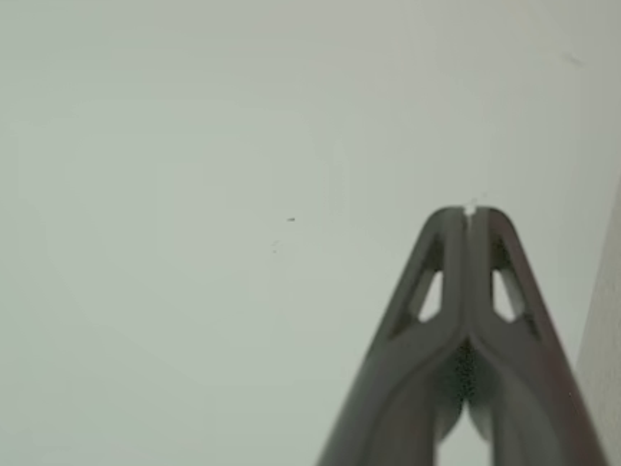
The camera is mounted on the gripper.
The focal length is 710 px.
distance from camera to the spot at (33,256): 0.512 m
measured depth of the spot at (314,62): 0.425 m
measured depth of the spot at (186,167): 0.467 m
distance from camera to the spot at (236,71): 0.437 m
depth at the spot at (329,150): 0.443 m
